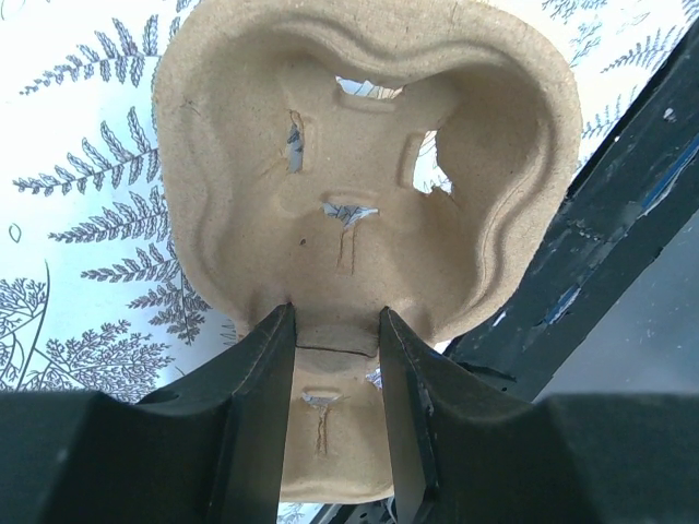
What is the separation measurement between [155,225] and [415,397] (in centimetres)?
11.9

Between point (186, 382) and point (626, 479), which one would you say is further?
point (186, 382)

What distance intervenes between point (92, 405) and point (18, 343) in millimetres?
162

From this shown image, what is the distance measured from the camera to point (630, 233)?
27.9 cm

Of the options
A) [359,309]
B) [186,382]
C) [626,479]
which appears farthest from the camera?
[359,309]

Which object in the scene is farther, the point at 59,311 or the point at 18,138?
the point at 59,311

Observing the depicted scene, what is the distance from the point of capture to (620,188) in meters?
0.252

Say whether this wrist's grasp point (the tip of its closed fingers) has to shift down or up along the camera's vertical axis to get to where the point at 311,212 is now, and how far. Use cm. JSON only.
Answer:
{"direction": "up", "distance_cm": 3.7}

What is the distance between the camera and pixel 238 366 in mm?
92

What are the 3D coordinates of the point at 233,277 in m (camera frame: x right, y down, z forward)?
(-0.034, 0.004, 0.135)

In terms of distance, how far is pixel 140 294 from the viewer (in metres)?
0.168

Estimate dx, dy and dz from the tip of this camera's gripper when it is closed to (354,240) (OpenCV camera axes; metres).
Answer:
(0.006, -0.027, 0.003)

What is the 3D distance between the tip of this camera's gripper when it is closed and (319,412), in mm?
49

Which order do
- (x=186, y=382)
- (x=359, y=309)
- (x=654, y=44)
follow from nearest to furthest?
(x=186, y=382), (x=359, y=309), (x=654, y=44)

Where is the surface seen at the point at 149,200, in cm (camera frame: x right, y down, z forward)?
(-6.8, -2.3, 15.1)

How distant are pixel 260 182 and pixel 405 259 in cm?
5.6

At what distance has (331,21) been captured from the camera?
0.081m

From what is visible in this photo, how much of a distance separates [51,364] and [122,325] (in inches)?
1.22

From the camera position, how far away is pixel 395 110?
13.2cm

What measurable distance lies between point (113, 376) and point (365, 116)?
149 mm

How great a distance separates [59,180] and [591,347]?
371 millimetres

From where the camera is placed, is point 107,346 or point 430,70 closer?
point 430,70

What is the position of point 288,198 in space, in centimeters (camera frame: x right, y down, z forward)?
(-1.8, -2.4, 15.0)

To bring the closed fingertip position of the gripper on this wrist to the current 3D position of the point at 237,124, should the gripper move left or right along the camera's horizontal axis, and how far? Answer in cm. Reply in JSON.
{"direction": "left", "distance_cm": 2.5}

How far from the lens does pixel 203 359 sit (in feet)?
0.645

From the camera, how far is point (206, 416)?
55mm

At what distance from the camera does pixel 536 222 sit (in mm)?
112
